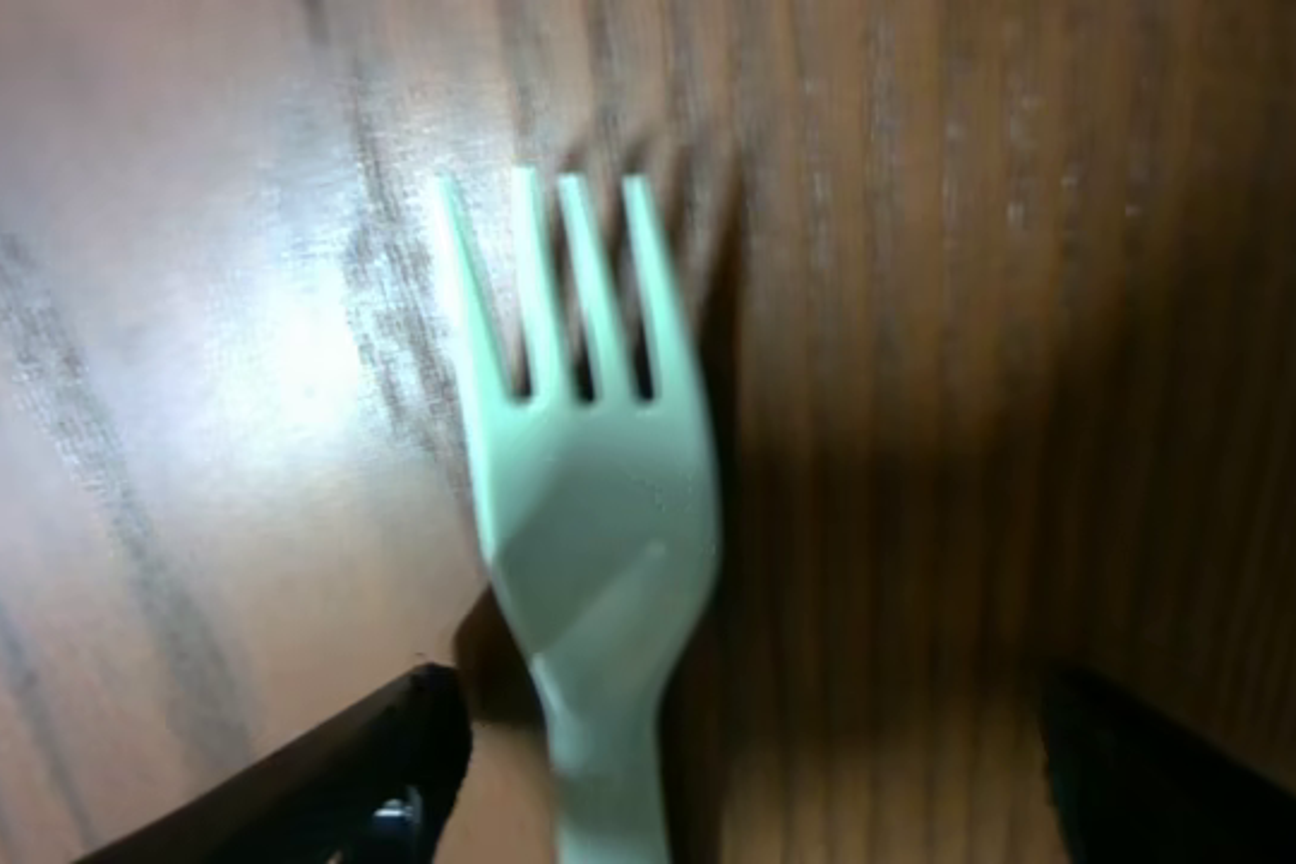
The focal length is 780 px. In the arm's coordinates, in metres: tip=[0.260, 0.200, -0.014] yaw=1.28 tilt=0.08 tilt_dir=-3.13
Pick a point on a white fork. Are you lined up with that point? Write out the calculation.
White fork: at (589, 469)
Spot straight below the gripper: (739, 700)
Offset right in the image ≈ -0.015 m
Offset up in the image ≈ 0.034 m
Image right, in the arm's axes = (cos(yaw), sin(yaw)) = (cos(1.28), sin(1.28)) = (0.287, 0.958)
Image up, in the arm's axes = (-sin(yaw), cos(yaw)) = (-0.958, 0.287)
Move = offset right × image right + offset up × image up = -0.015 × (0.287, 0.958) + 0.034 × (-0.958, 0.287) = (-0.037, -0.005) m
Target = tip + move = (0.260, 0.200) + (-0.037, -0.005) = (0.223, 0.195) m
Distance to move = √((-0.037)² + (-0.005)²) = 0.037 m
Lined up (within 0.02 m)? 0.037 ≥ 0.02, so no
